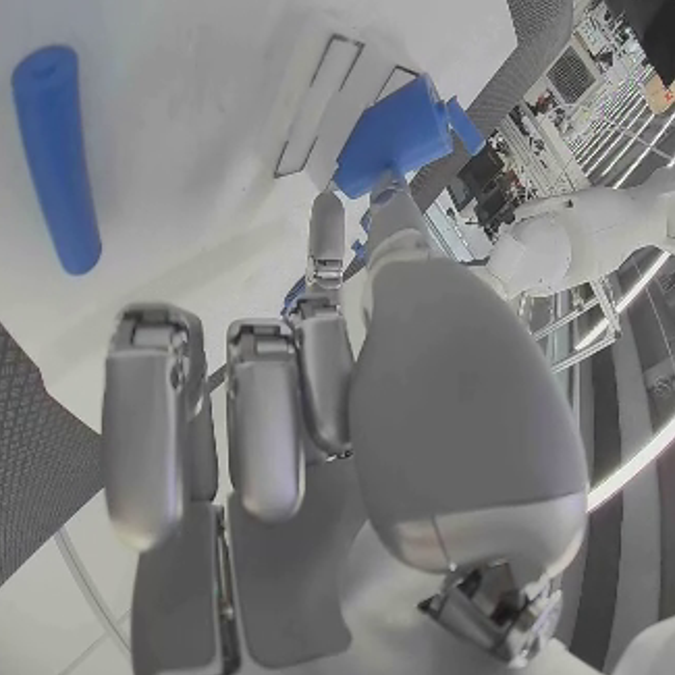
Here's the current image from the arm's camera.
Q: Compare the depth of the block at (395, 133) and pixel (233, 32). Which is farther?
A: The block at (395, 133), it's more distant.
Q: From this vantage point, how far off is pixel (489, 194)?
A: Pixel (489, 194) sits about 158.2 cm away.
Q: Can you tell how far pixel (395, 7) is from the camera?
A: It's roughly 8.0 cm from the lens.
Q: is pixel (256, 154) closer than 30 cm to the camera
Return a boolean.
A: True
